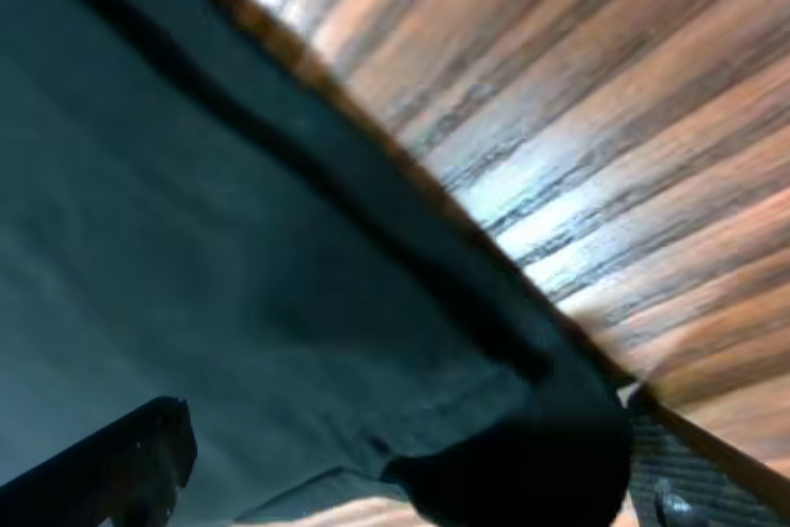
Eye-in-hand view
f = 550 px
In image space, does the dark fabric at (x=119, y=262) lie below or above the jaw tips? Above.
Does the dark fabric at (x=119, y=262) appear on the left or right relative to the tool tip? Left.
